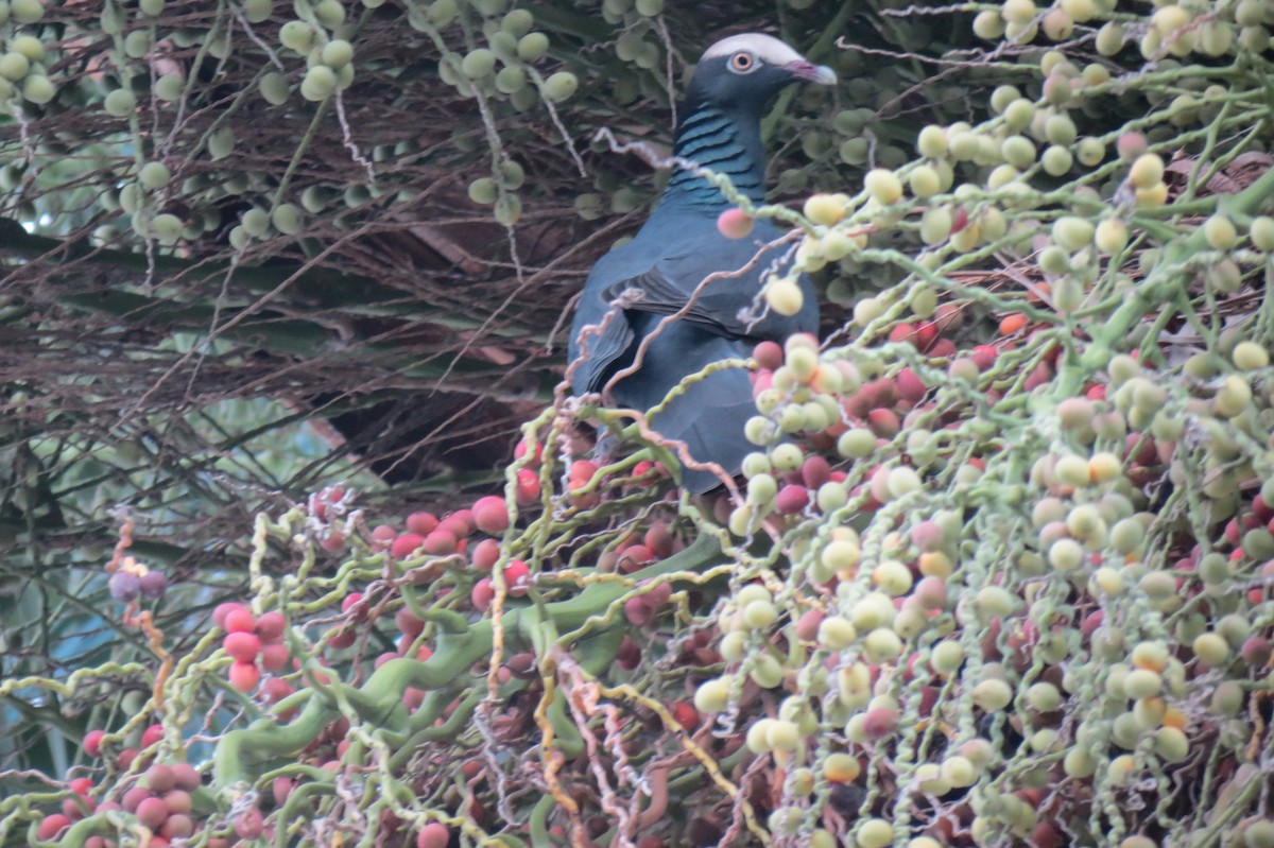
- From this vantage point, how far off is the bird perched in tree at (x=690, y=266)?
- ~160 cm
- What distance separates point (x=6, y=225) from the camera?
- ~173 cm
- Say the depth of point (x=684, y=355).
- ~160 cm
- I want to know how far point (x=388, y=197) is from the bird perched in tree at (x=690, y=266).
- ~25 cm
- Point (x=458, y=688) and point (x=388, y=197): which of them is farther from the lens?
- point (x=388, y=197)
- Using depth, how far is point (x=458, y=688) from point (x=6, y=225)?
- ~61 cm
